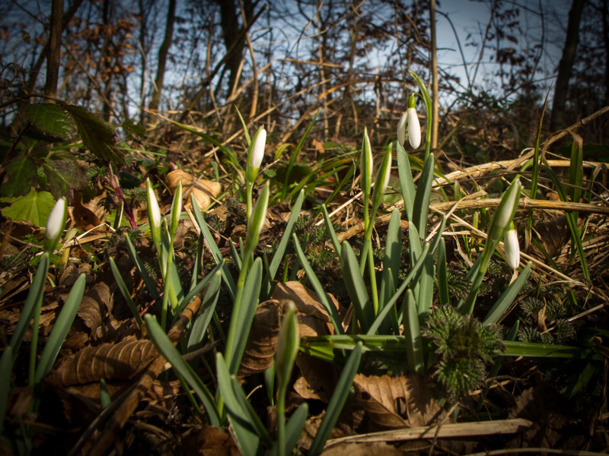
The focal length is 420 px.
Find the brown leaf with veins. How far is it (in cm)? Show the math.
Location: (105, 362)
Opposite edges: (49, 376), (156, 350)
Size in the image = sqrt((156 - 49)^2 + (376 - 350)^2) = 110 px
Real size ≈ 5.6 cm
Distance from the camera = focal length * real size / size in the image = 420 * 5.6 / 110 = 21.4 cm
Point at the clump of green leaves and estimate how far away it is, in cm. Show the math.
Location: (460, 349)
Opposite edges: (450, 305), (469, 390)
Size in the image = sqrt((469 - 450)^2 + (390 - 305)^2) = 87 px
Real size ≈ 4.1 cm
Distance from the camera = focal length * real size / size in the image = 420 * 4.1 / 87 = 19.8 cm
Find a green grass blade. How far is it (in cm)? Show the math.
Location: (245, 315)
Opposite edges: (231, 372), (259, 258)
Size in the image = sqrt((259 - 231)^2 + (372 - 258)^2) = 117 px
Real size ≈ 5.6 cm
Distance from the camera = focal length * real size / size in the image = 420 * 5.6 / 117 = 20.1 cm
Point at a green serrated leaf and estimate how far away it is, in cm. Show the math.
Location: (96, 134)
Opposite edges: (69, 105), (122, 164)
Size in the image = sqrt((122 - 69)^2 + (164 - 105)^2) = 79 px
Real size ≈ 6.0 cm
Distance from the camera = focal length * real size / size in the image = 420 * 6.0 / 79 = 31.9 cm
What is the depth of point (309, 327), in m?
0.235
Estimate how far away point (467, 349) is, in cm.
19.7
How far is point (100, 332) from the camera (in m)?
0.274
